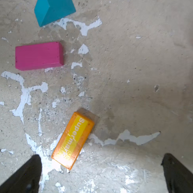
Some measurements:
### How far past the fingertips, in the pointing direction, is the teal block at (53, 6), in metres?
0.137 m ahead.

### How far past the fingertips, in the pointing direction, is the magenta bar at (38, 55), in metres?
0.114 m ahead.

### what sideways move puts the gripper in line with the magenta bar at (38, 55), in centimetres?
It's 8.0 cm left.

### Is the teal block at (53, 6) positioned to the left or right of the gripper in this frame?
Should be left.

